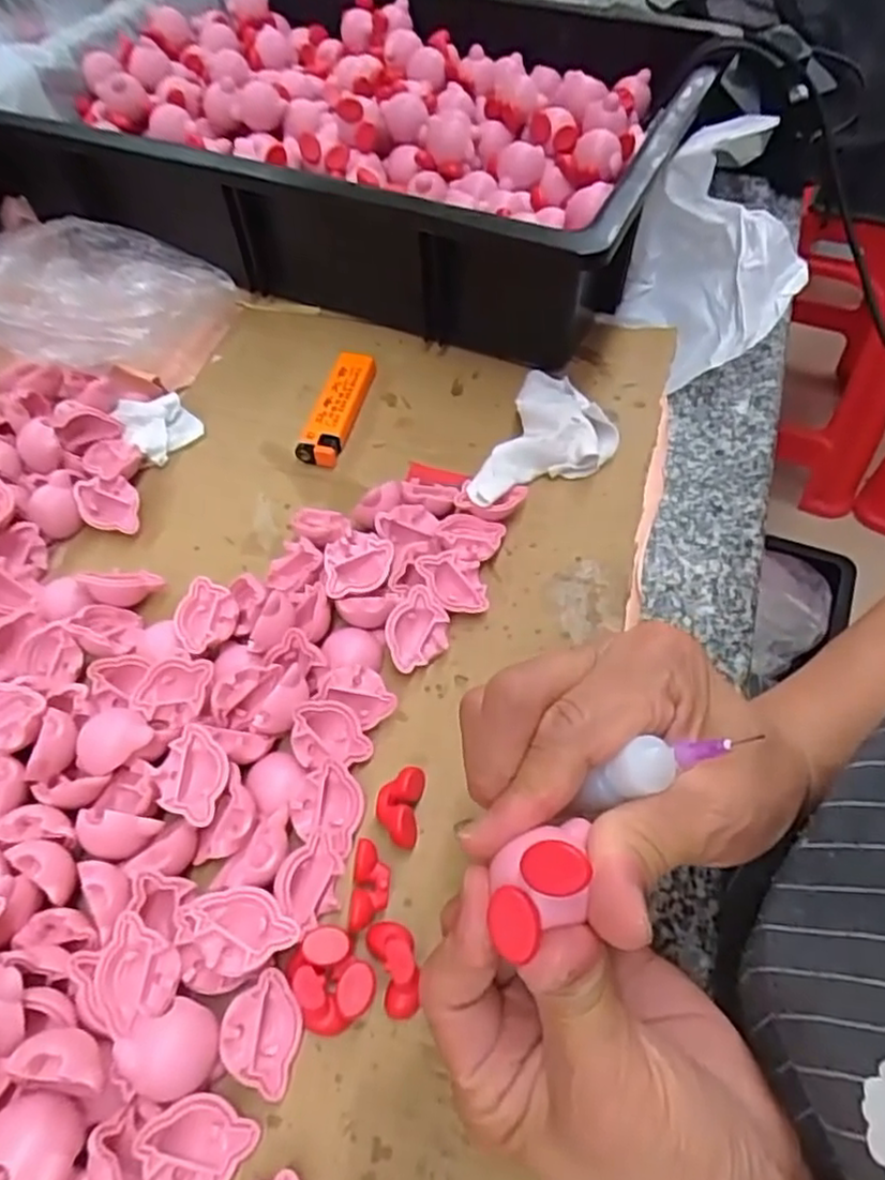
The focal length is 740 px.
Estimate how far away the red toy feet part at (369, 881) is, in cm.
27.8
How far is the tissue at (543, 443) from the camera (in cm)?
39.1
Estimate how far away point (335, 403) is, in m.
0.410
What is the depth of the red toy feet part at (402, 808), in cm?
29.7
